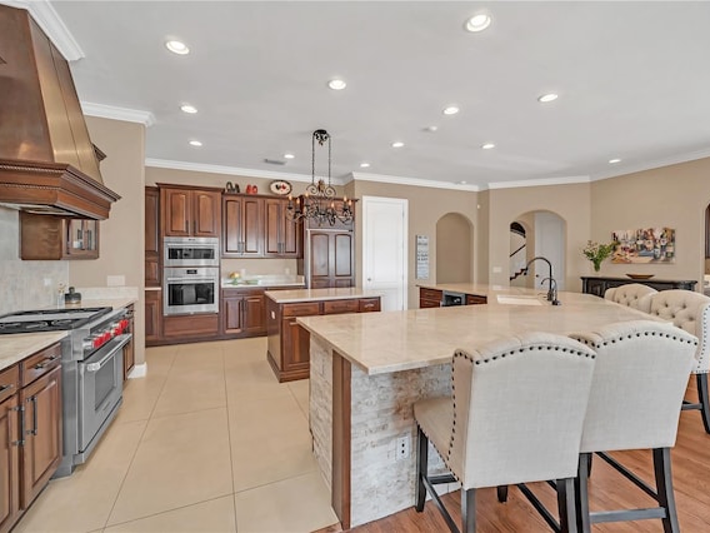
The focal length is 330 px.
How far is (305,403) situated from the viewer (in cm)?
306

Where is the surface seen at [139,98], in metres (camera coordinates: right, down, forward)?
(-2.11, -1.65, 3.30)

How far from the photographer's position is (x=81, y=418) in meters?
2.08

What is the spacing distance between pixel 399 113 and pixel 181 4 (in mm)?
2194

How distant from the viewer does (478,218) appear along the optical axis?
717cm

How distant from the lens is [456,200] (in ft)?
23.2

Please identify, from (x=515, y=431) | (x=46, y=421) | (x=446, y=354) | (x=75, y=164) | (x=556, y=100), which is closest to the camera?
(x=515, y=431)

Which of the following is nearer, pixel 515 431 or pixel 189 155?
pixel 515 431

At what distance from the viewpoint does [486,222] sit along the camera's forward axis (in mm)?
6860

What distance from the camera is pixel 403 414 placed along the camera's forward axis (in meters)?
1.79

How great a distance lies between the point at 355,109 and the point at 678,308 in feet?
11.1

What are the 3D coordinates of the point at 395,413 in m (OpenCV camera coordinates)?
(0.22, 0.78, 1.77)

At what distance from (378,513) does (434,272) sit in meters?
5.59

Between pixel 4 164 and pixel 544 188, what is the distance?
24.2ft

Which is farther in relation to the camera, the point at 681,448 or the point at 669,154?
the point at 669,154

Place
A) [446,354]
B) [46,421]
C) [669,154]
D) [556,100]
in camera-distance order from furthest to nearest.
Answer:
[669,154] → [556,100] → [46,421] → [446,354]

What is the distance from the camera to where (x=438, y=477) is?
1.76m

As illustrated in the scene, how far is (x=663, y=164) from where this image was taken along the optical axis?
210 inches

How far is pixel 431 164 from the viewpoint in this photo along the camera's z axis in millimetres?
5638

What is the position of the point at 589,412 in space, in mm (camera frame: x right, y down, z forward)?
(980, 608, 1387)

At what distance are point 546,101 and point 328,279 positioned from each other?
3949 millimetres

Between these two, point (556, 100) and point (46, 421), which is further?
point (556, 100)

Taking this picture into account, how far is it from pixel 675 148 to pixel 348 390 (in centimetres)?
605
